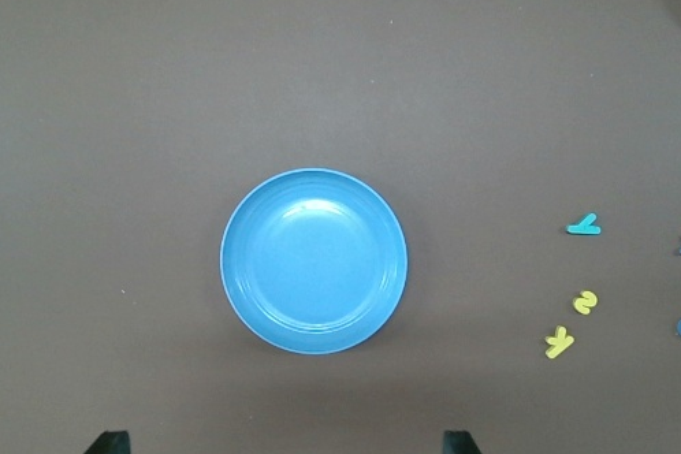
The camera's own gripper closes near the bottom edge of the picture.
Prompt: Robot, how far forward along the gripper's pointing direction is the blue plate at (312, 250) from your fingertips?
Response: The blue plate at (312, 250): 41.4 cm.

